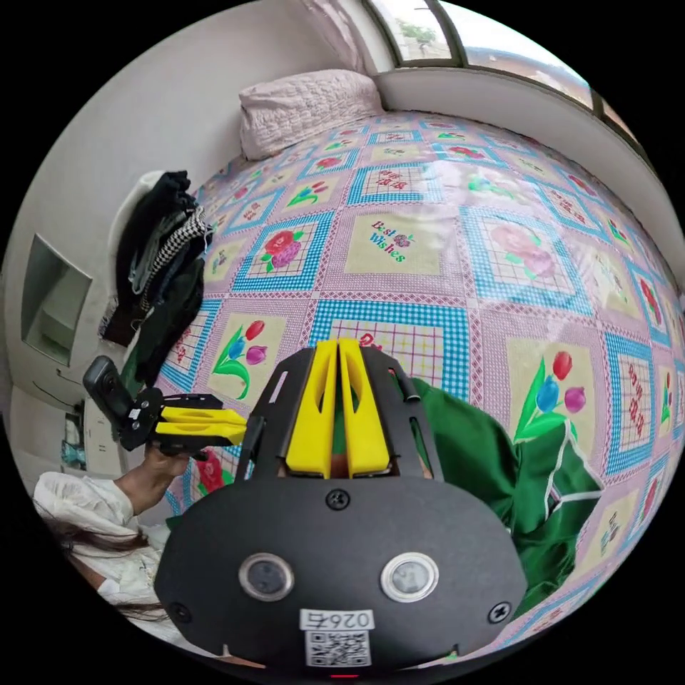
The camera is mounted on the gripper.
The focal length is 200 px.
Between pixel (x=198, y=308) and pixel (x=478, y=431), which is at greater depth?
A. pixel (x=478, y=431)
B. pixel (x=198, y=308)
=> B
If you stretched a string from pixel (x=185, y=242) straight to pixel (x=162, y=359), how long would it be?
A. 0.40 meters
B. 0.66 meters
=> A
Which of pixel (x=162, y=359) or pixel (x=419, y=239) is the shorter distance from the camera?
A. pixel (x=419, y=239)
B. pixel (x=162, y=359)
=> A
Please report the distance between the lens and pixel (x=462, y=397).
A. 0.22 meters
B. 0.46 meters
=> A
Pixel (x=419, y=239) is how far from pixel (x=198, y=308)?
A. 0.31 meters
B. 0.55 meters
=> B
